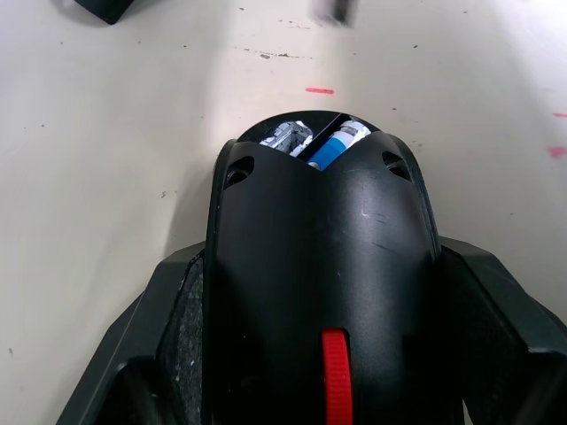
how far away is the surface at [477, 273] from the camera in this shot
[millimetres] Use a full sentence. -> The z-distance from the camera to the surface at [477, 273] is 72 millimetres.
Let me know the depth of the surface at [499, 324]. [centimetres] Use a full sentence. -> The camera is separated from the surface at [499, 324] by 6.1 centimetres.
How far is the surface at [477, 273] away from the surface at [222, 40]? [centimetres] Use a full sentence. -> The distance of the surface at [477, 273] from the surface at [222, 40] is about 14.4 centimetres.
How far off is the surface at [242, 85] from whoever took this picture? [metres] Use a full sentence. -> Seen from the camera, the surface at [242, 85] lies at a depth of 0.141 metres.
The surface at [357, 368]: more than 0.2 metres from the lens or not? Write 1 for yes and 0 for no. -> 0
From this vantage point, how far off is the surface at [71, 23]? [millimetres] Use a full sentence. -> The surface at [71, 23] has a depth from the camera of 164 millimetres.
